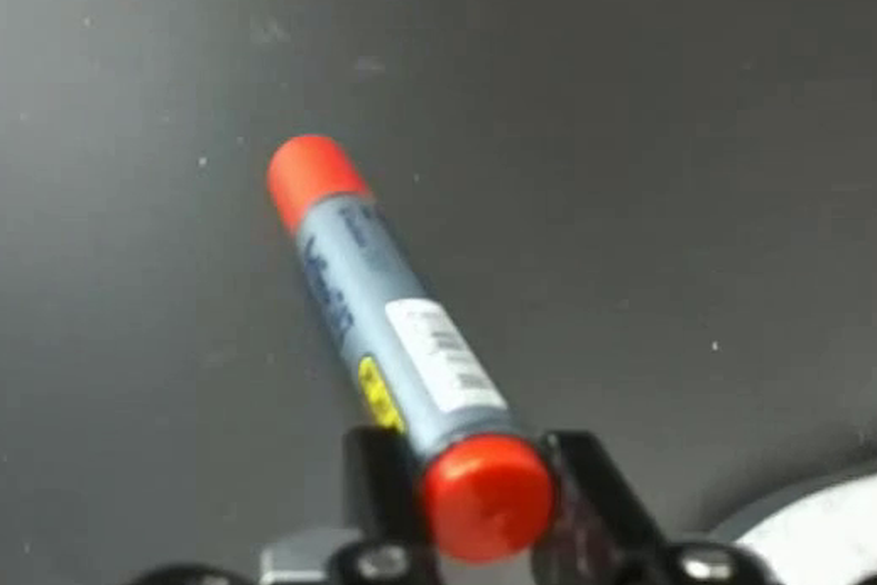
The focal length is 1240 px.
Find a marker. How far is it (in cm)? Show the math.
Position in the image: (419, 372)
Endpoints: (352, 374), (452, 321)
Span in the image = √((452 - 352)² + (374 - 321)²) = 113 px
Real span ≈ 1.7 cm
Depth = focal length · real span / span in the image = 1240 · 1.7 / 113 = 18.7 cm
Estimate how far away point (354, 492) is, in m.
0.155
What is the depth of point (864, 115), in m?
0.324
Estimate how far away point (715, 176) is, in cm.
32.4
